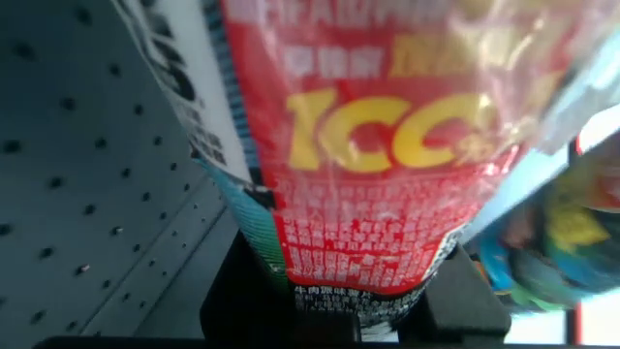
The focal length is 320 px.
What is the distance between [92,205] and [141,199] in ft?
0.100

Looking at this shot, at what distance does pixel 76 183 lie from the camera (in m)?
0.140

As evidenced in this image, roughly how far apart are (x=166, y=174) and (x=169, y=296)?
106mm

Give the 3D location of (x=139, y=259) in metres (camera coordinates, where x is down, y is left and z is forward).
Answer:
(0.051, 0.109, 0.201)

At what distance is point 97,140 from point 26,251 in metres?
0.054

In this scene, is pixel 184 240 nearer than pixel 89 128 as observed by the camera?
No

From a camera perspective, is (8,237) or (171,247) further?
(171,247)

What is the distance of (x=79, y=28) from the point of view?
116 mm

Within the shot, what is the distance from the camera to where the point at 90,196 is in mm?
149

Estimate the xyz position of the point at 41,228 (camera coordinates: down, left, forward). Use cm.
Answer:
(2.1, 11.4, 13.3)

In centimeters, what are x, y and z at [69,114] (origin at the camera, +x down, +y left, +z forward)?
(-2.6, 9.6, 12.5)

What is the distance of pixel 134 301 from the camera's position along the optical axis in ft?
0.693

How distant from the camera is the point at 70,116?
0.126 meters

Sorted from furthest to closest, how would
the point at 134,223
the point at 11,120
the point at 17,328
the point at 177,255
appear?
the point at 177,255 → the point at 134,223 → the point at 17,328 → the point at 11,120

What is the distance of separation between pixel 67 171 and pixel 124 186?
0.034 metres

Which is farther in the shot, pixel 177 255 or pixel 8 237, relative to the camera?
pixel 177 255

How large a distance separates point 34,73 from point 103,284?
12.5cm

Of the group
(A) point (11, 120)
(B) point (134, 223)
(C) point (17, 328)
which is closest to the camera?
(A) point (11, 120)

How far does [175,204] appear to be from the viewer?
0.704 ft

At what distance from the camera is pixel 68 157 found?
5.17 inches

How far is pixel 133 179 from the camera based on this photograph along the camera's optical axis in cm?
17.0

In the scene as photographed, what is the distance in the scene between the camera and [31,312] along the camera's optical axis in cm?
14.4
